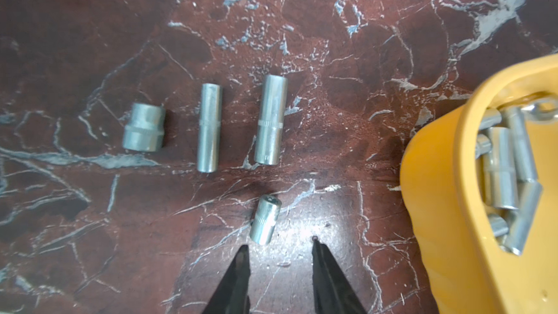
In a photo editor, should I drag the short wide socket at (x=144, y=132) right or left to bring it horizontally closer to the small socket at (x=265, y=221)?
right
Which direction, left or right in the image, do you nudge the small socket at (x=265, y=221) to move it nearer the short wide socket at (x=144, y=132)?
left
